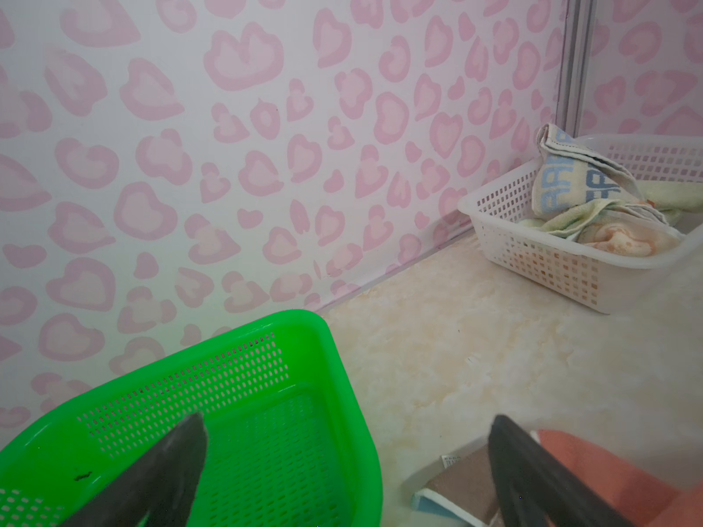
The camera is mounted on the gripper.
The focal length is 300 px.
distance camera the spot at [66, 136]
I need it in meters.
0.328 m.
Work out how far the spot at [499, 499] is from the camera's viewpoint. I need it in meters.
0.088 m.
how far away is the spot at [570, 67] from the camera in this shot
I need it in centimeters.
58.5 cm.
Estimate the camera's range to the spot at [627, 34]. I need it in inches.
20.5 in.
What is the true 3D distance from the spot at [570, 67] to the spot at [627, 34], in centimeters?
8.2 cm.
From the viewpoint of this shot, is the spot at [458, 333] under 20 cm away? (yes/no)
No.
